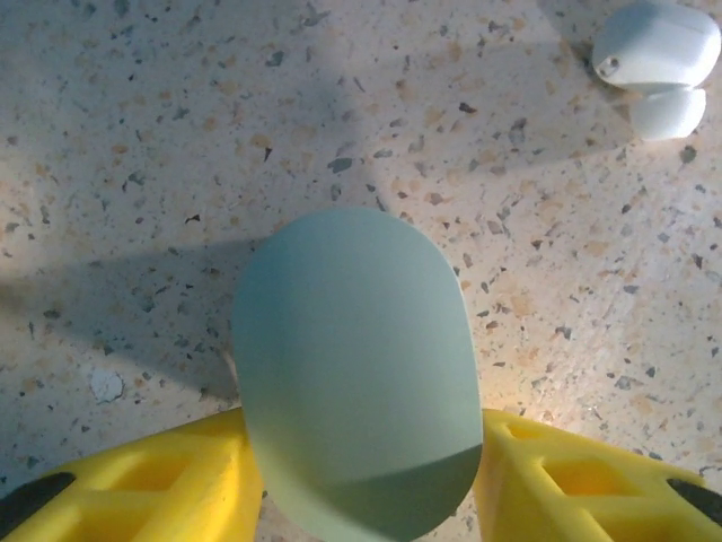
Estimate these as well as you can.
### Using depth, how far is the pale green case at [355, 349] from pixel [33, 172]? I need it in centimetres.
8

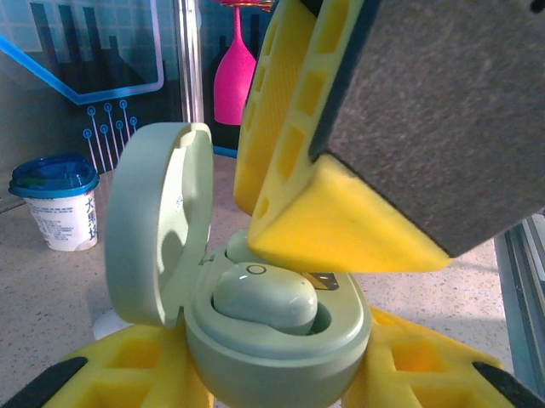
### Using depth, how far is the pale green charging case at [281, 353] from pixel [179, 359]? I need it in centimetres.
2

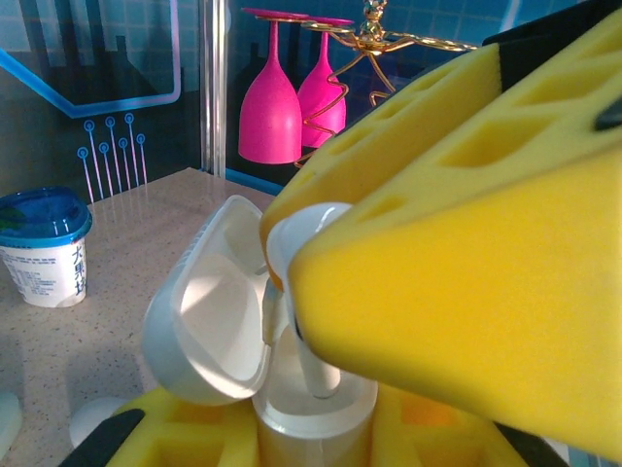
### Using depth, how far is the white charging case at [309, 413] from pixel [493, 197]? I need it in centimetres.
4

